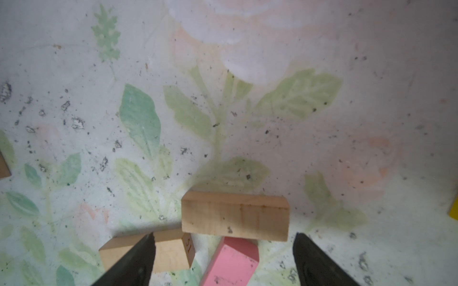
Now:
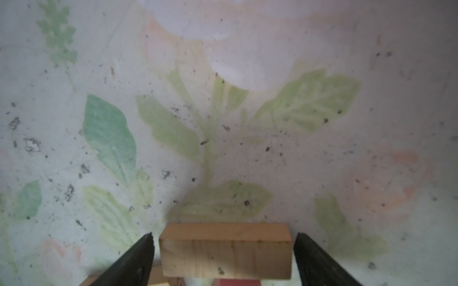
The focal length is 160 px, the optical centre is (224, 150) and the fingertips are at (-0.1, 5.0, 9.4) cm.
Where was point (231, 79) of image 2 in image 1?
[239, 75]
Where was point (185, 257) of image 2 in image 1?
[201, 216]
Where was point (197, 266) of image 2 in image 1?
[210, 224]
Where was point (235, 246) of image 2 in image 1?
[243, 209]
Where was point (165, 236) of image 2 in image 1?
[186, 198]
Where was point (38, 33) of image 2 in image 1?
[91, 35]
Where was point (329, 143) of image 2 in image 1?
[317, 128]
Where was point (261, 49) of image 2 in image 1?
[264, 51]
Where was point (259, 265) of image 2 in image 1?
[261, 226]
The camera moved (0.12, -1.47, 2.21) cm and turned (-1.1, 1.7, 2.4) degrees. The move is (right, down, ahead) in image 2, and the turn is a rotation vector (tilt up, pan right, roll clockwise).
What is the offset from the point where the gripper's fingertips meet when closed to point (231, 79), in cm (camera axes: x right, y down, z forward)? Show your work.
Match in image 1: (239, 75)
Lens distortion: small
Corrected for the turn = (239, 75) rotated by (1.1, -1.7, -2.4) degrees = (231, 71)
Shift in y = 71 - 79 = -8 px, too small to triangulate
Depth ~ 8.6 cm
Right of the camera ~ 0.4 cm
Down from the camera ~ -3.6 cm
Offset = (right, down, depth) - fingertips = (0.4, -3.6, 8.6) - (-0.1, 5.0, 9.4) = (0.5, -8.6, -0.8) cm
Between the fingers? no
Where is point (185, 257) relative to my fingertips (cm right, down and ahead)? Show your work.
Match in image 1: (201, 216)
Lens distortion: small
Corrected for the turn = (201, 216) rotated by (1.1, -1.7, -2.4) degrees = (199, 214)
Shift in y = 214 - 257 = -43 px
Pixels from centre = 214 - 150 = 64 px
Depth = (focal length * move down - pixels from centre * move ahead) / shift = (160 * (-1.47) - 64 * 2.21) / (-43) = (-235.2 - 141.44) / (-43) = -376.64 / (-43) = 8.8 cm
Right of the camera ~ -2.1 cm
Down from the camera ~ 5.4 cm
Offset = (right, down, depth) - fingertips = (-2.1, 5.4, 8.8) - (-0.1, 5.0, 9.4) = (-2.0, 0.4, -0.6) cm
Between the fingers? maybe
